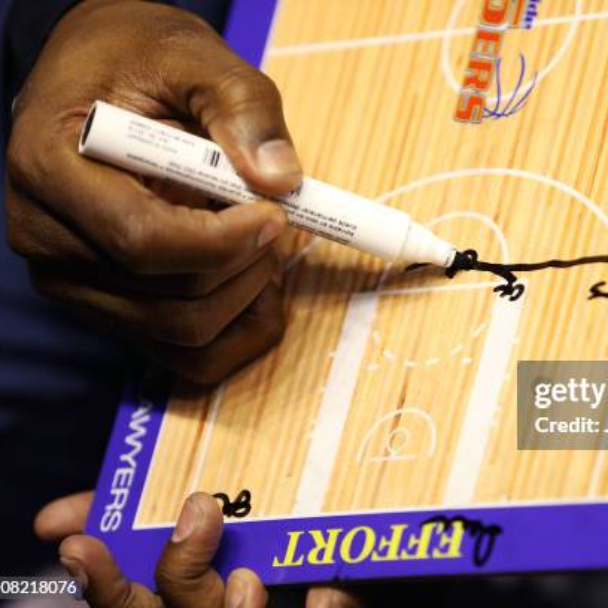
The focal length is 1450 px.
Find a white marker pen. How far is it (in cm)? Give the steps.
Location: (230, 188)
Edge pixels: (84, 125), (453, 257)
Size in pixels = √((453 - 84)² + (257 - 125)²) = 392 px
Real size ≈ 12.0 cm
Depth = focal length · real size / size in pixels = 1450 · 12.0 / 392 = 44.4 cm
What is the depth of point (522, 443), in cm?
43.4
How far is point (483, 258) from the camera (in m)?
0.46
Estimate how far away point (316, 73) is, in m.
0.50
